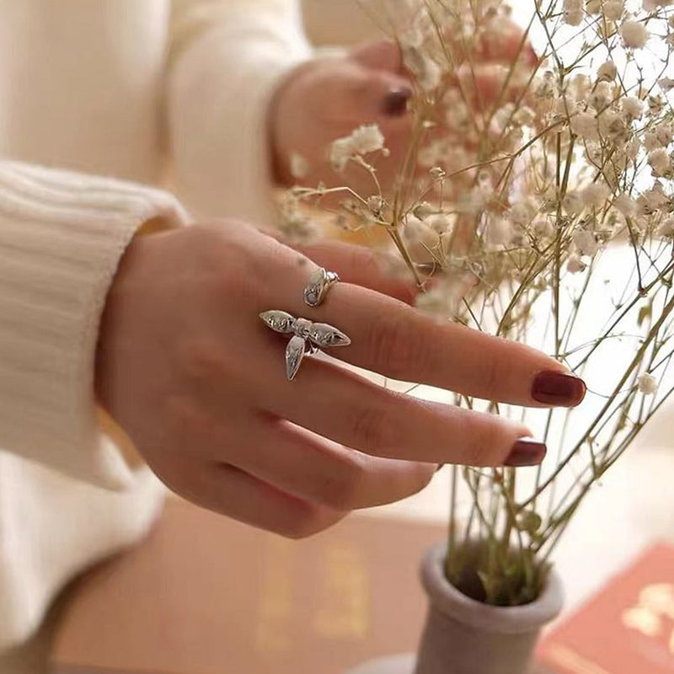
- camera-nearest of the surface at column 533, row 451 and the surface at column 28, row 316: the surface at column 533, row 451
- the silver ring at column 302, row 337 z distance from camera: 40.2 centimeters
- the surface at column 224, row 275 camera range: 42.8 centimeters
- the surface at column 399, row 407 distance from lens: 40.2 centimeters
